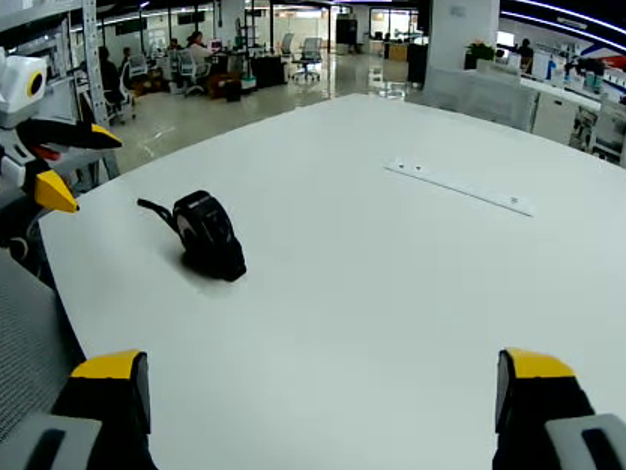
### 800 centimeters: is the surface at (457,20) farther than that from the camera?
Nope.

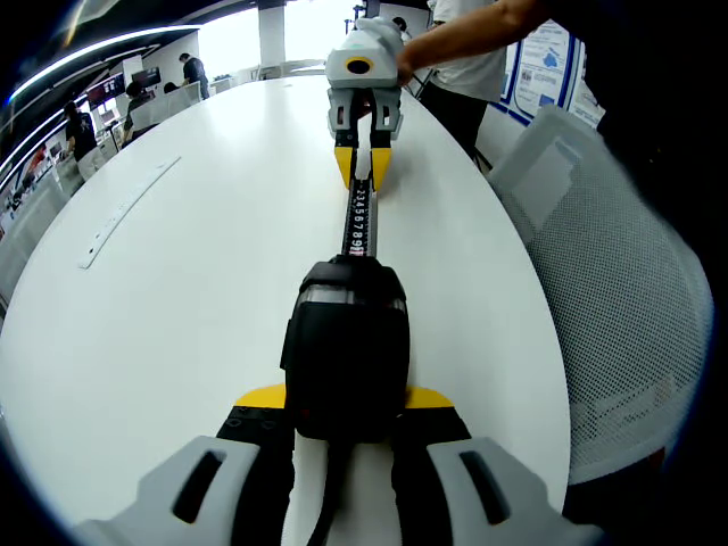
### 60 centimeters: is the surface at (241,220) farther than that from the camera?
Nope.

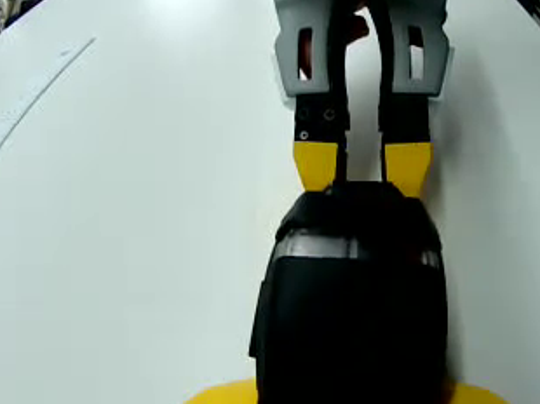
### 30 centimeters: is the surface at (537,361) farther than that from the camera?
Nope.

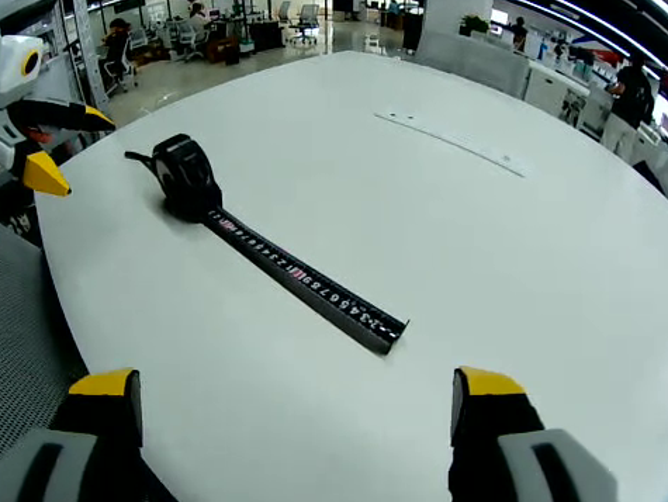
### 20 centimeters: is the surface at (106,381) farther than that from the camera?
Nope.

